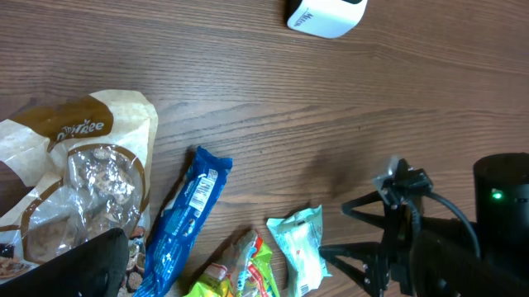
In this image, how far are the gripper's fingertips from the blue packet at (184, 214)? Approx. 21.9 cm.
